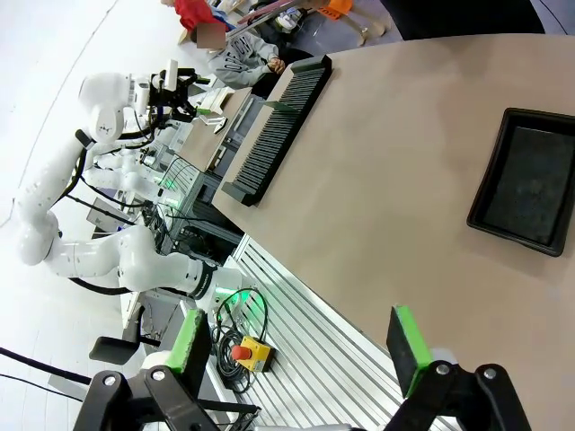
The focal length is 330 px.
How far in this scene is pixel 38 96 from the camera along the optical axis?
339.6 centimetres

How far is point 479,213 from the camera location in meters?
0.369

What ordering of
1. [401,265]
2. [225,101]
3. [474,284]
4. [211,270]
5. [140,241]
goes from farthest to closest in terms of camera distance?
1. [225,101]
2. [211,270]
3. [140,241]
4. [401,265]
5. [474,284]

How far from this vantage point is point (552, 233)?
0.947ft

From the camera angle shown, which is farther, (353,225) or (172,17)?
(172,17)

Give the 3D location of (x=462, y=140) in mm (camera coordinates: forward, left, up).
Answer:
(450, -276, 129)

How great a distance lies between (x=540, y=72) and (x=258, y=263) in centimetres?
91.7

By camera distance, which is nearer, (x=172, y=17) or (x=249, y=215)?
(x=249, y=215)

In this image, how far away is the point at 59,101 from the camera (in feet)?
11.753

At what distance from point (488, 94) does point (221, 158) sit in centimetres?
186.2

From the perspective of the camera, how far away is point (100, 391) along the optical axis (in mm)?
78

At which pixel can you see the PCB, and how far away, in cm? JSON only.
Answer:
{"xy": [276, 106], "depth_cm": 95.0}

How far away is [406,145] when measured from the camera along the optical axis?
54.2cm

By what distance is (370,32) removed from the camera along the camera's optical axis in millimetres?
2461

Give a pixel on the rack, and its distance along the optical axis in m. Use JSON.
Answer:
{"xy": [279, 125], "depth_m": 0.911}

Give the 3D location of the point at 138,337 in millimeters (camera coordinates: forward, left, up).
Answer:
(2387, 1248, -965)

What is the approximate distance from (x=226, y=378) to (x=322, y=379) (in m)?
0.379

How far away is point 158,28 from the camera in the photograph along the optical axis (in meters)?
3.844

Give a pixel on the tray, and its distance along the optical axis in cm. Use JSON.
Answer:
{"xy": [526, 185], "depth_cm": 33.5}

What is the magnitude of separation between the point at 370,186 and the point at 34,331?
369.4 cm
